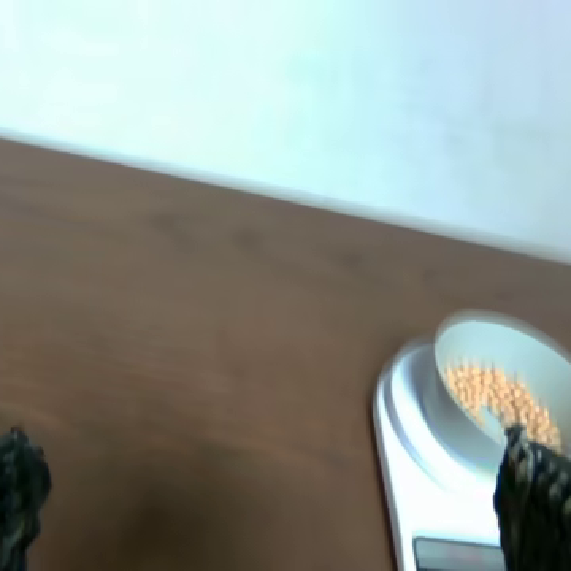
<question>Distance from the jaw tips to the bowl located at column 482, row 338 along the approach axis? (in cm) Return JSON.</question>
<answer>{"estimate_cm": 25.0}</answer>
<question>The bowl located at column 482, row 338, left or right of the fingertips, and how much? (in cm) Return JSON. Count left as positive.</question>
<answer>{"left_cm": -15.0}</answer>
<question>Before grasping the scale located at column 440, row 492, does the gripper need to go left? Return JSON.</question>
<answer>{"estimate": false}</answer>
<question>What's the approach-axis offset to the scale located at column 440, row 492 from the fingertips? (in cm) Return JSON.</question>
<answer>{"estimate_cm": 16.3}</answer>
